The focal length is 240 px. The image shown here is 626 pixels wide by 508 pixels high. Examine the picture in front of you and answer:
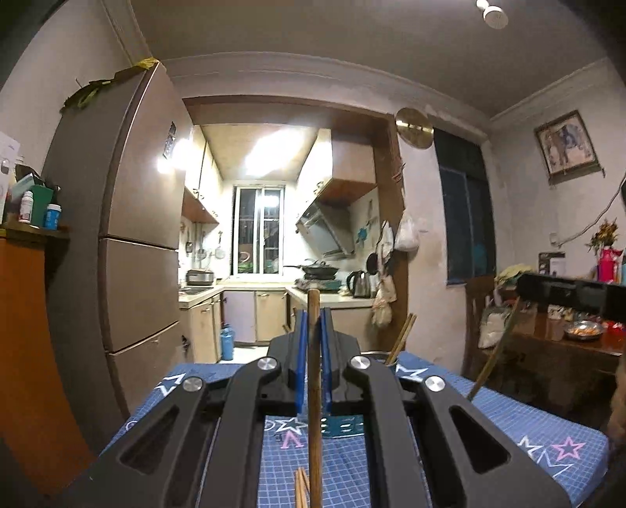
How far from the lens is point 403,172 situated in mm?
1492

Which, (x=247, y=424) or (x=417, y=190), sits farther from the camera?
(x=417, y=190)

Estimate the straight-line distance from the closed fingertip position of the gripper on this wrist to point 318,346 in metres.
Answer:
0.023

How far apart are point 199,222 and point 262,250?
103.8 centimetres

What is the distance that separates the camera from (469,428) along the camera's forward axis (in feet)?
0.153

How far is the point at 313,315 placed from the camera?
0.118 metres

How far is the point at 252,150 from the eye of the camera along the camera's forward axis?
99.05 inches

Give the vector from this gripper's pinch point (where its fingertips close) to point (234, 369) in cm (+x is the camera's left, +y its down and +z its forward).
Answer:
(23.8, 29.6, 50.9)

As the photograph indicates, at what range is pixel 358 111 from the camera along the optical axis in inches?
56.91

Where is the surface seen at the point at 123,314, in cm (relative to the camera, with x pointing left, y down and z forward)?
(61.6, 17.9, 57.9)

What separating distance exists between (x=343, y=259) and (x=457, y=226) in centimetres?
128.0

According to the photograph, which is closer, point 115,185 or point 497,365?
point 115,185

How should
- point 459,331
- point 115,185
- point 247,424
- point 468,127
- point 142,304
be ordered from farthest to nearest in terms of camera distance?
point 468,127 > point 459,331 > point 142,304 > point 115,185 > point 247,424

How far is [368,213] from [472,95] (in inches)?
63.99

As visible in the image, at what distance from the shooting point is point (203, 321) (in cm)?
176.1

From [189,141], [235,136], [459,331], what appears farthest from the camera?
[235,136]

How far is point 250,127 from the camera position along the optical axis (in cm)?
202.9

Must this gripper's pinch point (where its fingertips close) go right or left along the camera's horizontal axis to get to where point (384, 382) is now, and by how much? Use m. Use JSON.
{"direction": "right", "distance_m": 0.023}

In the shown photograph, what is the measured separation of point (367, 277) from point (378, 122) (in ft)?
3.934

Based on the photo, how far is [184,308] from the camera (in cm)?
142.8

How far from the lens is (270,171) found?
10.423ft

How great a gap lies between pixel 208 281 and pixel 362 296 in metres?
2.035

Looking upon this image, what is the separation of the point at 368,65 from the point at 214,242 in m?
2.937

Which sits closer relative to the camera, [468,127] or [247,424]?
[247,424]

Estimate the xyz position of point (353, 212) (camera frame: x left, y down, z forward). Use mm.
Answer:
(-384, -465, 2336)

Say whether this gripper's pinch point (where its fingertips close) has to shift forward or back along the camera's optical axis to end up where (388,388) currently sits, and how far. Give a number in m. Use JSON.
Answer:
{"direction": "back", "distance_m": 0.066}

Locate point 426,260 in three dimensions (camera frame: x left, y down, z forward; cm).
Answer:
(-75.5, 1.1, 149.4)
